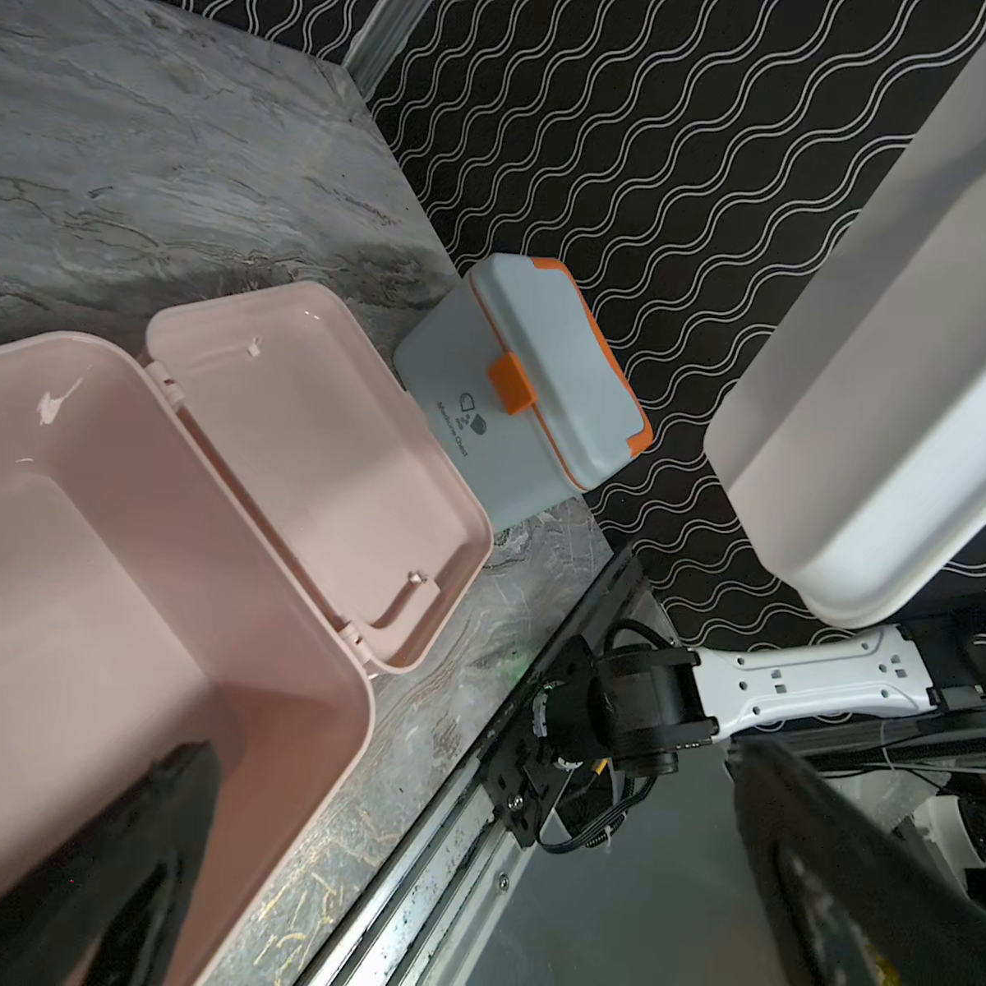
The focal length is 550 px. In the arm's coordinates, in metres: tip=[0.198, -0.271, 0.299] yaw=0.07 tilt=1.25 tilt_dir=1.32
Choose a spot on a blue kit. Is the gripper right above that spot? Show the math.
Blue kit: pixel (527, 375)
Going straight down, the gripper lands at: (63, 865)
Error right in the picture: about 0.183 m
Error up in the picture: about 0.329 m
Picture right, in the arm's axes = (cos(yaw), sin(yaw)) = (cos(0.07), sin(0.07)) = (0.998, 0.070)
Picture up, in the arm's axes = (-sin(yaw), cos(yaw)) = (-0.070, 0.998)
Move = error right * picture right + error up * picture up = 0.183 * (0.998, 0.070) + 0.329 * (-0.070, 0.998) = (0.160, 0.341) m
Target = tip + move = (0.198, -0.271) + (0.160, 0.341) = (0.358, 0.070) m
Distance to move = sqrt(0.160^2 + 0.341^2) = 0.377 m
Lined up (within 0.02 m)? 0.377 >= 0.02, so no
